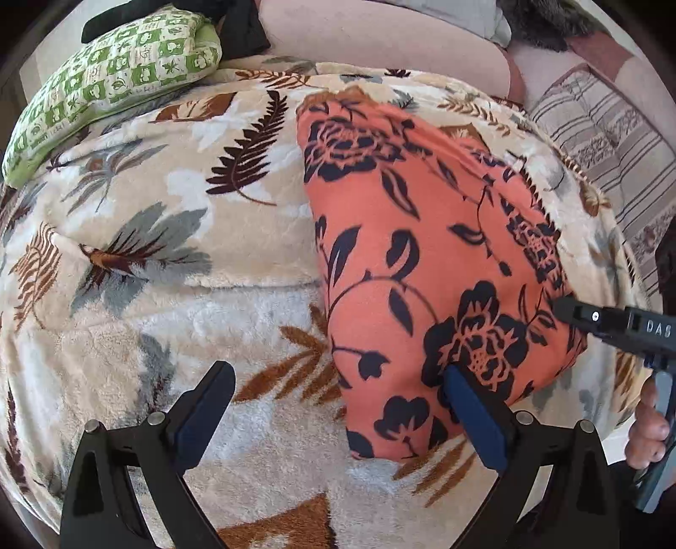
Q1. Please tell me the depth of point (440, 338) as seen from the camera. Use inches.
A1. Around 4.0in

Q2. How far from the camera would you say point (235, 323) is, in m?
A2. Around 0.153m

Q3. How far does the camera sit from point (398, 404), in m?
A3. Around 0.096m

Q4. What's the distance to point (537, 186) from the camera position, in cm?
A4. Around 29.9cm

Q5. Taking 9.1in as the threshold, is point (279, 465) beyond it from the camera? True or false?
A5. False

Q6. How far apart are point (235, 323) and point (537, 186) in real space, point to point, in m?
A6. Around 0.453m

